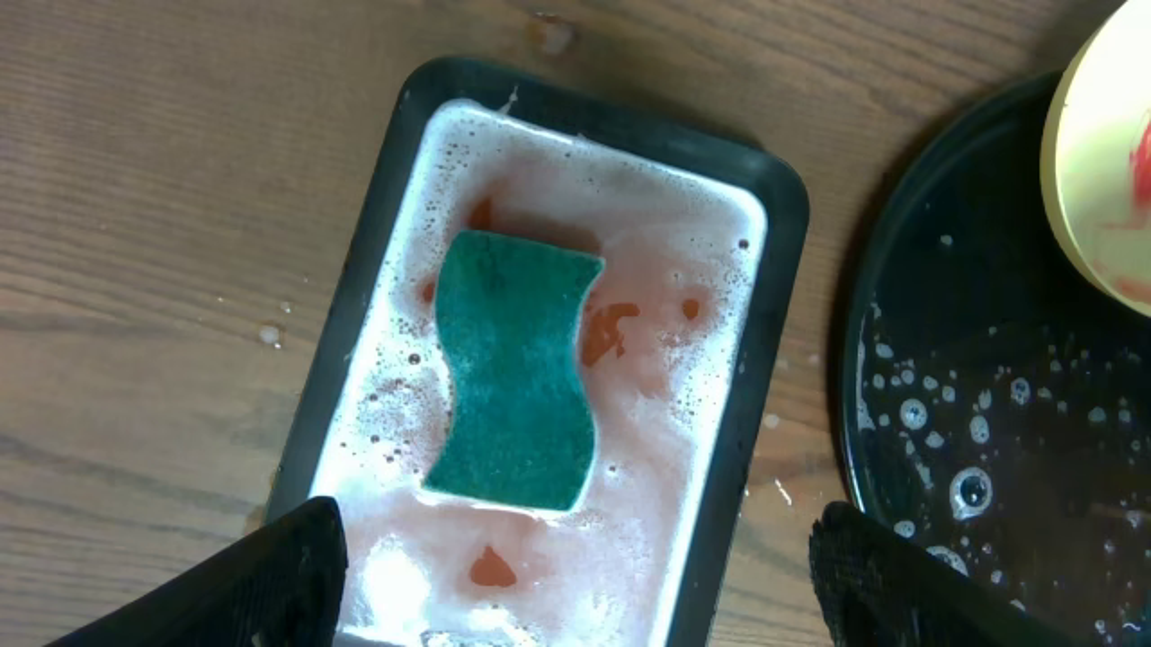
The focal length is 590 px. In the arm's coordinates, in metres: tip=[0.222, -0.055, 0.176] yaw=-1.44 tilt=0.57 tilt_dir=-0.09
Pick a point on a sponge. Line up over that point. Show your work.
Sponge: at (517, 374)
Going straight down, the gripper lands at: (524, 435)
Error right in the image ~ -0.004 m
Error up in the image ~ 0.028 m
Image right, in the arm's axes = (cos(yaw), sin(yaw)) = (cos(-1.44), sin(-1.44)) = (0.130, -0.991)
Image up, in the arm's axes = (-sin(yaw), cos(yaw)) = (0.991, 0.130)
Move = error right * image right + error up * image up = -0.004 * (0.130, -0.991) + 0.028 * (0.991, 0.130) = (0.027, 0.008) m
New position = tip + move = (0.222, -0.055) + (0.027, 0.008) = (0.249, -0.047) m
Distance to move = sqrt(0.027**2 + 0.008**2) = 0.028 m
Lined up before the move (within 0.02 m)? 0.028 >= 0.02, so no
